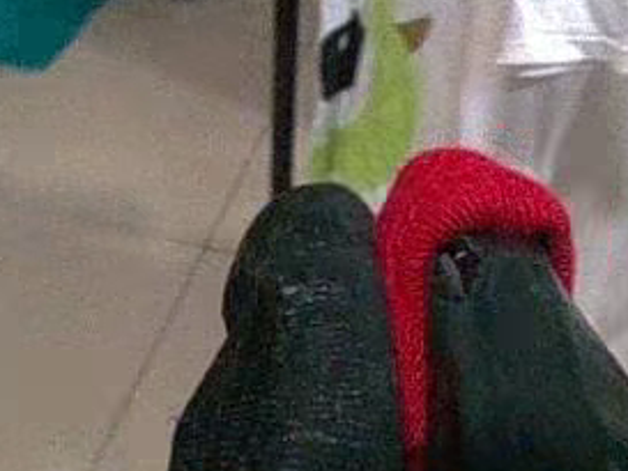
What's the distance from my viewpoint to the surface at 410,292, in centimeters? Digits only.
8.0
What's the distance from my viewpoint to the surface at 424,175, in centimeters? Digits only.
8.4
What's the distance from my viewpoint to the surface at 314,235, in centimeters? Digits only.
7.6
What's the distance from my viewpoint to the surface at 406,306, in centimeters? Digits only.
8.0
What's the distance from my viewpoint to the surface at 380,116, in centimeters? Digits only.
86.4
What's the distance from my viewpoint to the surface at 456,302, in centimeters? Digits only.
7.3
